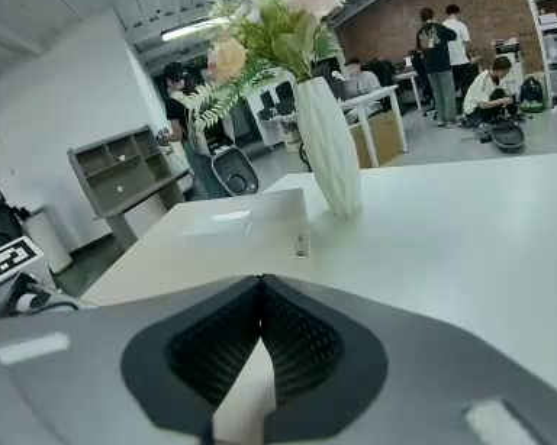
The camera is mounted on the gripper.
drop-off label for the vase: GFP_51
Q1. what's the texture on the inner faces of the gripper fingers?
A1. They have a dark, ridged, grid-like texture.

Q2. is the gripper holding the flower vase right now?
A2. No, the vase is standing on the table beyond the gripper.

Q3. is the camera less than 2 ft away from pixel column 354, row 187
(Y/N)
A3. Y.

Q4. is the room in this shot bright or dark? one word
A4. Bright

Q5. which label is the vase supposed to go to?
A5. The vase should go to GFP_51.

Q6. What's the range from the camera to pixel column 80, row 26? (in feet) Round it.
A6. 4

